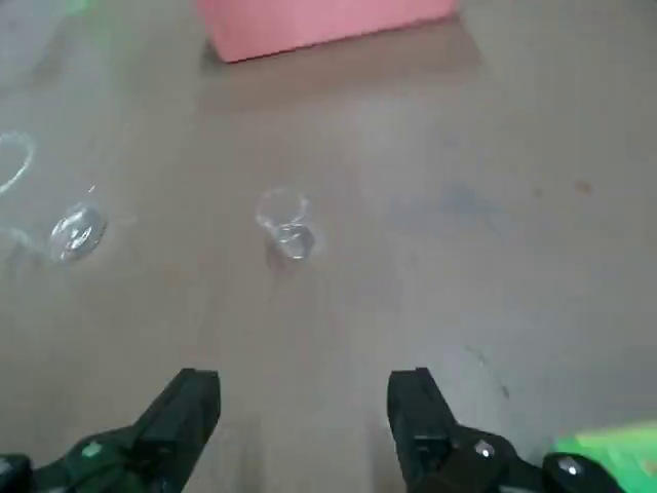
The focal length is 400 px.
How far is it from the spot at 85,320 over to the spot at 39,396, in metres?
0.065 metres.

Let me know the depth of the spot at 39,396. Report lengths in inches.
12.3 inches.

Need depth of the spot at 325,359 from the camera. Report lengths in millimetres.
282 millimetres.

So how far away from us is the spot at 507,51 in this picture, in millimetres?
420 millimetres.

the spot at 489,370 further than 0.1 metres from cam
Yes.

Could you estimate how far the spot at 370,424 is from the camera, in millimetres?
254 millimetres.

